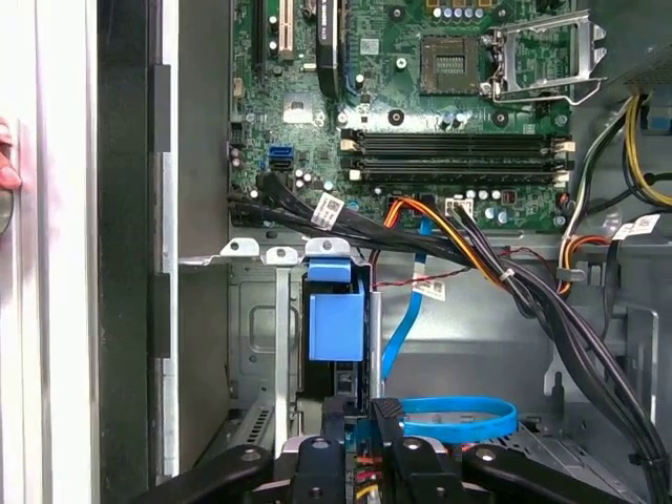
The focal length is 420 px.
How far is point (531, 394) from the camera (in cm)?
32.0
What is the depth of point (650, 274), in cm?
21.9
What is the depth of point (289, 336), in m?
0.17
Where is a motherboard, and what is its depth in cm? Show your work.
Position in the image: (362, 100)
Endpoints: (231, 116), (569, 116)
Apparent size = 569 - 231 = 338 px
True size ≈ 24.4 cm
Depth = focal length · true size / apparent size = 420 · 24.4 / 338 = 30.3 cm
